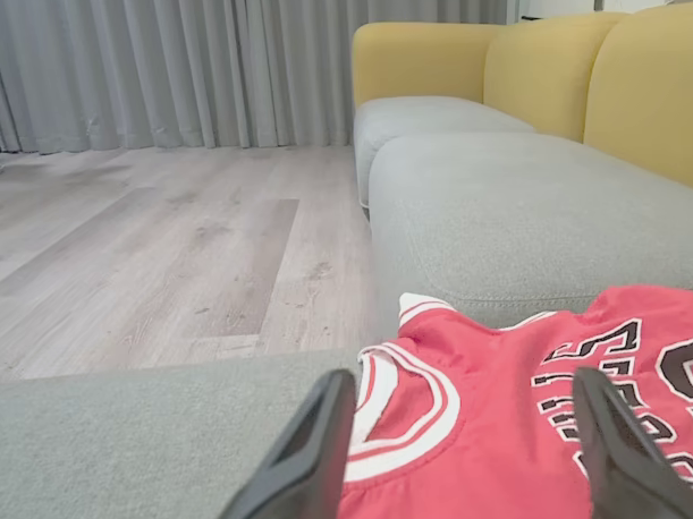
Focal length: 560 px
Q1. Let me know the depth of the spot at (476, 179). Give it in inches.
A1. 36.3 inches

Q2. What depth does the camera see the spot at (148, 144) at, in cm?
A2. 360.9 centimetres

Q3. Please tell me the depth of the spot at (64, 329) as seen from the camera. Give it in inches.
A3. 53.0 inches

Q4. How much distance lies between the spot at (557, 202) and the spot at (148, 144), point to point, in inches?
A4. 127.3 inches

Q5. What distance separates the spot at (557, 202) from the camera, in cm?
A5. 75.2 centimetres

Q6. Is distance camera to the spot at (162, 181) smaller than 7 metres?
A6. yes

